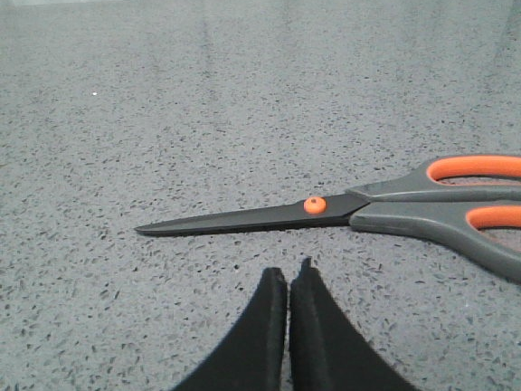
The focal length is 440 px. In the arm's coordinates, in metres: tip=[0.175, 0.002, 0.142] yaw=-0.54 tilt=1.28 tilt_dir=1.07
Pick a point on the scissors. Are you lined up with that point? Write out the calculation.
Scissors: pixel (398, 211)
Spot straight below the gripper: (300, 381)
Error right in the picture ≈ 0.044 m
Error up in the picture ≈ 0.072 m
Picture right, in the arm's axes = (cos(yaw), sin(yaw)) = (cos(-0.54), sin(-0.54)) = (0.858, -0.514)
Picture up, in the arm's axes = (-sin(yaw), cos(yaw)) = (0.514, 0.858)
Move = error right × picture right + error up × picture up = 0.044 × (0.858, -0.514) + 0.072 × (0.514, 0.858) = (0.075, 0.039) m
Goal = tip + move = (0.175, 0.002) + (0.075, 0.039) = (0.250, 0.041) m
Length of the move = √(0.075² + 0.039²) = 0.085 m
Lined up (within 0.02 m)? 0.085 ≥ 0.02, so no
